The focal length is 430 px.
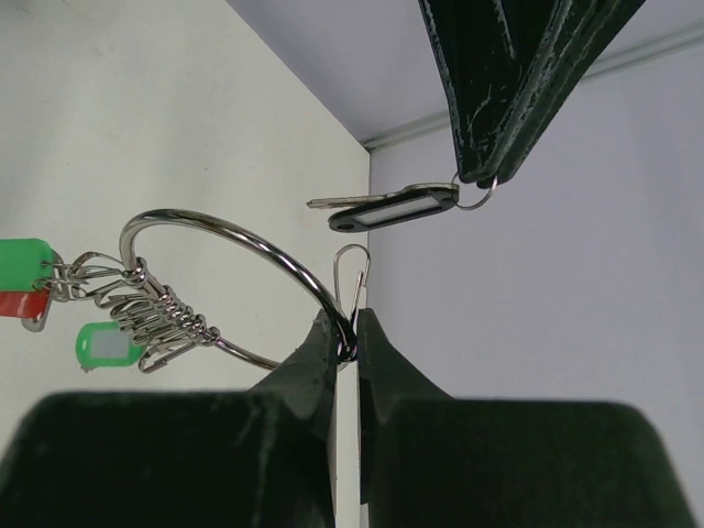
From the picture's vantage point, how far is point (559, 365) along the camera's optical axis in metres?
0.677

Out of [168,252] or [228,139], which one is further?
[228,139]

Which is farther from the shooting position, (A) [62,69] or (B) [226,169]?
(B) [226,169]

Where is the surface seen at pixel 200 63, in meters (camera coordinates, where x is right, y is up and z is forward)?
(-0.211, 0.282, 0.587)

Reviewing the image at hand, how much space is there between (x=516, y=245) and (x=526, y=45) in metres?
0.695

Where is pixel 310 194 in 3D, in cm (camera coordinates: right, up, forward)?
(-7.7, 13.1, 77.1)

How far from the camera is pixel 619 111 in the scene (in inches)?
29.39

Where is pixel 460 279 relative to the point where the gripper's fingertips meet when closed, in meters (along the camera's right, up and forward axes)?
(0.204, -0.007, 0.663)

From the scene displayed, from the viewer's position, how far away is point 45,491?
30mm

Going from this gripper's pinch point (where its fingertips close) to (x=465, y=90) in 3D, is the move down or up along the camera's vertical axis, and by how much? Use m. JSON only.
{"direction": "up", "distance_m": 0.075}

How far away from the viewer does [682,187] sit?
0.659 m

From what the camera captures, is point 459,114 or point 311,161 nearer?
point 459,114

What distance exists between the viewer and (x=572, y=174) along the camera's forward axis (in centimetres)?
75.8

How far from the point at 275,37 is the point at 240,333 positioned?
1.713 ft

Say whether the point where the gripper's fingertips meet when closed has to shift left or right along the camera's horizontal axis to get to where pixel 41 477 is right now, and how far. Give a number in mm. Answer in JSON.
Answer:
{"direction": "left", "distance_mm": 21}

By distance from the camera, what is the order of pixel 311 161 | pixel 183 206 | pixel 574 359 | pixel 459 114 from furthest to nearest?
1. pixel 311 161
2. pixel 574 359
3. pixel 183 206
4. pixel 459 114

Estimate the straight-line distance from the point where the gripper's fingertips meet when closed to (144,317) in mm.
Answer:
83

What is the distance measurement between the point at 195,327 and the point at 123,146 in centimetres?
38.5

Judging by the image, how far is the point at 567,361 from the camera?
0.673m

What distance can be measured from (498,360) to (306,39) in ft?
2.181

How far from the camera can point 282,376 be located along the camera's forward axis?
0.087 meters

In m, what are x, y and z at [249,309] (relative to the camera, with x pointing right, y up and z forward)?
(-0.145, -0.059, 0.596)

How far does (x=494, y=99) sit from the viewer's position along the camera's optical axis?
0.131 m

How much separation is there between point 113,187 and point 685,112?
2.778ft

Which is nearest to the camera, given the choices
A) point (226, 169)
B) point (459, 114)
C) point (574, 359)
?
point (459, 114)

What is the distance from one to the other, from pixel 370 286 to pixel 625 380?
48.4 centimetres

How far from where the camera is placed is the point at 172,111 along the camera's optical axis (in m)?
0.531
